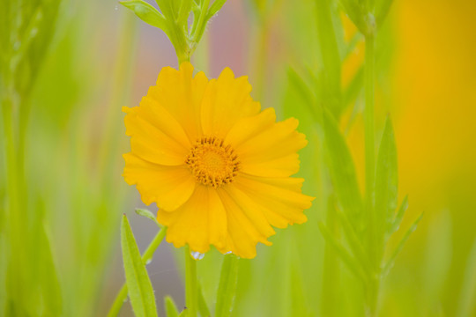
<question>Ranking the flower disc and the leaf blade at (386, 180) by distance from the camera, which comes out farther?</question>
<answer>The leaf blade.</answer>
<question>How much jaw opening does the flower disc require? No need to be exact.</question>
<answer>48 mm.</answer>
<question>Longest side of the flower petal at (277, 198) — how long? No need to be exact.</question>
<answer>20 mm.</answer>
